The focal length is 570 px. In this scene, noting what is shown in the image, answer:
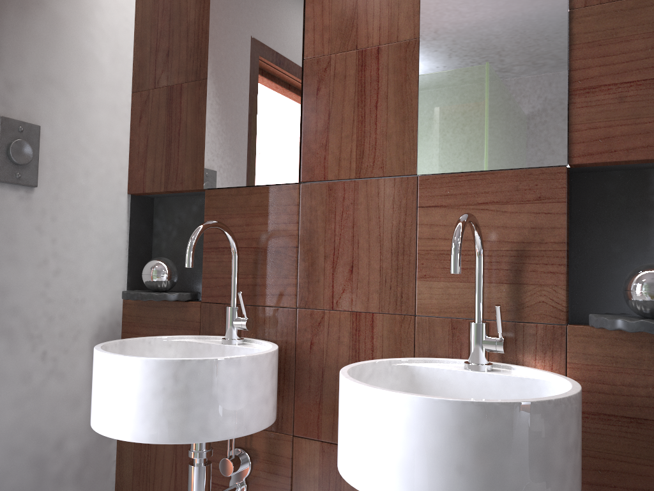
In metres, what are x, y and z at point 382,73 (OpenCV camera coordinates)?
(0.13, -0.41, 1.35)

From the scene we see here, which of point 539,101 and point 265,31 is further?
point 265,31

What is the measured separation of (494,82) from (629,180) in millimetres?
349

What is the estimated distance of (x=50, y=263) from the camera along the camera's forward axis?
5.00 feet

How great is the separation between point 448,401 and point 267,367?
528mm

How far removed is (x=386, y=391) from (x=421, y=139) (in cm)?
64

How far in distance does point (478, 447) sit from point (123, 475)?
1.28 meters

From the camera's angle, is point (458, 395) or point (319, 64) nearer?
point (458, 395)

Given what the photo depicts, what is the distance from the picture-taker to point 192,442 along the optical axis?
112 cm

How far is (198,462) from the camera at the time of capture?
1.34 metres

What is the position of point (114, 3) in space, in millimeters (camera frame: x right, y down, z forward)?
(-643, -730, 1711)

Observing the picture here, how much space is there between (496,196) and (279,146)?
1.90ft

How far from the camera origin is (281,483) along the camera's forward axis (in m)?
1.42

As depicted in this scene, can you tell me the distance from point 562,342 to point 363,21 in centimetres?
87

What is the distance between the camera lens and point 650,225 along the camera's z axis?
1161 millimetres

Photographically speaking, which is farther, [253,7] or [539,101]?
[253,7]

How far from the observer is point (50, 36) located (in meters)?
1.53

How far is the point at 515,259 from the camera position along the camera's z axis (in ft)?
3.86

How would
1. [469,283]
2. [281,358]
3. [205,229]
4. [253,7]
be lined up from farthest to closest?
[253,7], [281,358], [205,229], [469,283]

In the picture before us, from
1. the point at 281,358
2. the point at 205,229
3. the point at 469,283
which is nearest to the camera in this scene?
the point at 469,283

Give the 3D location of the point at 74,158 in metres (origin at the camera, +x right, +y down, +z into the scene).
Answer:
(-0.71, -0.24, 1.59)

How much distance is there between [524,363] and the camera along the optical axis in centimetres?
116

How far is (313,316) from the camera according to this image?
55.3 inches
